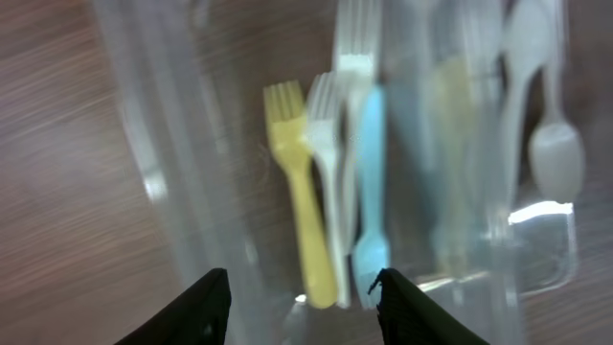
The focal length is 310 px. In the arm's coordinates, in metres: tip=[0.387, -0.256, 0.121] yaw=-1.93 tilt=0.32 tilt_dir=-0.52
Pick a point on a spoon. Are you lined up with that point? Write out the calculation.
Spoon: at (527, 46)
Spot straight below the gripper: (296, 198)
Offset right in the image ≈ 0.161 m
Offset up in the image ≈ 0.105 m
Image right, in the arm's axes = (cos(yaw), sin(yaw)) = (cos(-1.93), sin(-1.93)) = (-0.352, -0.936)
Image up, in the arm's axes = (-sin(yaw), cos(yaw)) = (0.936, -0.352)
Move = offset right × image right + offset up × image up = 0.161 × (-0.352, -0.936) + 0.105 × (0.936, -0.352) = (0.042, -0.188) m
Goal = tip + move = (0.387, -0.256) + (0.042, -0.188) = (0.429, -0.444) m
Length of the move = √(0.042² + (-0.188)²) = 0.193 m
Lined up (within 0.02 m)? 0.193 ≥ 0.02, so no
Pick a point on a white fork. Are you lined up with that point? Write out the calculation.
White fork: at (324, 97)
Spot straight below the gripper: (296, 198)
Offset right in the image ≈ 0.018 m
Offset up in the image ≈ 0.068 m
Image right, in the arm's axes = (cos(yaw), sin(yaw)) = (cos(-1.93), sin(-1.93)) = (-0.352, -0.936)
Image up, in the arm's axes = (-sin(yaw), cos(yaw)) = (0.936, -0.352)
Move = offset right × image right + offset up × image up = 0.018 × (-0.352, -0.936) + 0.068 × (0.936, -0.352) = (0.057, -0.041) m
Goal = tip + move = (0.387, -0.256) + (0.057, -0.041) = (0.444, -0.297) m
Length of the move = √(0.057² + (-0.041)²) = 0.070 m
Lined up (within 0.02 m)? 0.070 ≥ 0.02, so no
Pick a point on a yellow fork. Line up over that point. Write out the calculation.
Yellow fork: at (283, 104)
Spot straight below the gripper: (296, 198)
Offset right in the image ≈ -0.009 m
Offset up in the image ≈ 0.063 m
Image right, in the arm's axes = (cos(yaw), sin(yaw)) = (cos(-1.93), sin(-1.93)) = (-0.352, -0.936)
Image up, in the arm's axes = (-sin(yaw), cos(yaw)) = (0.936, -0.352)
Move = offset right × image right + offset up × image up = -0.009 × (-0.352, -0.936) + 0.063 × (0.936, -0.352) = (0.062, -0.014) m
Goal = tip + move = (0.387, -0.256) + (0.062, -0.014) = (0.449, -0.270) m
Length of the move = √(0.062² + (-0.014)²) = 0.064 m
Lined up before moving (within 0.02 m)? 0.064 ≥ 0.02, so no
